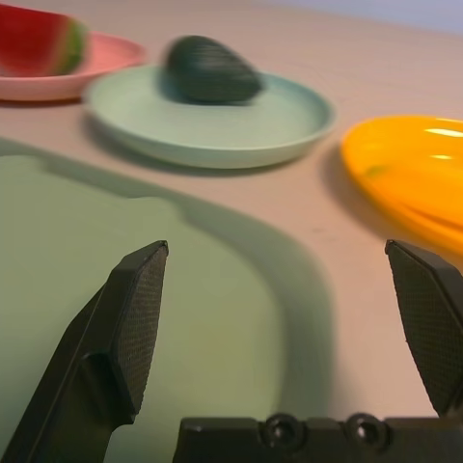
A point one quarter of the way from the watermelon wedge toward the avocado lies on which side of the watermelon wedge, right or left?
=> Right.
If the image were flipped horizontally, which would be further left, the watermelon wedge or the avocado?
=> The avocado.
